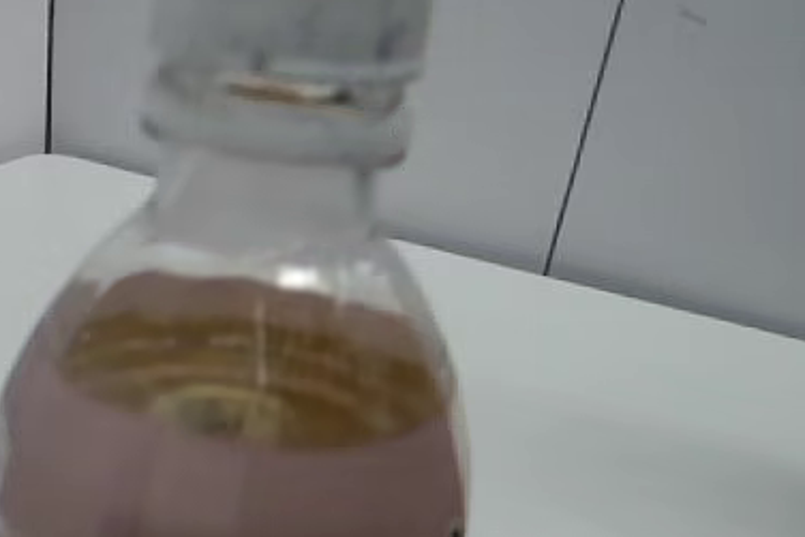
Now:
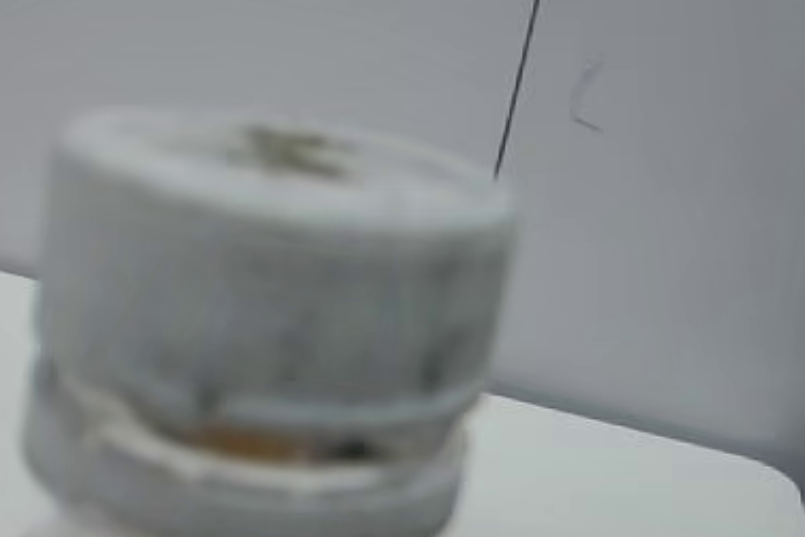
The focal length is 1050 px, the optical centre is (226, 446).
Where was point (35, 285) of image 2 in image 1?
[147, 178]
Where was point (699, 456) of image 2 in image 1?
[787, 347]
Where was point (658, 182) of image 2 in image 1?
[760, 75]
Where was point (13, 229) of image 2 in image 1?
[135, 130]
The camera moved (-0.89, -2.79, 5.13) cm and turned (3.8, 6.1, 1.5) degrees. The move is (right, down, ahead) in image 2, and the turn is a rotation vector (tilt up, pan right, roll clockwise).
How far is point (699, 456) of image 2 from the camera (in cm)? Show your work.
Match in image 1: (787, 347)
Lens distortion: small
With the camera's turn undone = (787, 347) rotated by (-3.8, -6.1, -1.5) degrees = (647, 408)
Disparity in x = 647 − 699 = -52 px
Pixels from centre = 647 − 226 = 421 px
Depth = (focal length × move right − pixels from centre × move ahead) ÷ disparity = (1050 × (-0.89) − 421 × 5.13) ÷ (-52) = (-934.5 − 2159.73) ÷ (-52) = -3094.23 ÷ (-52) = 59.5 cm
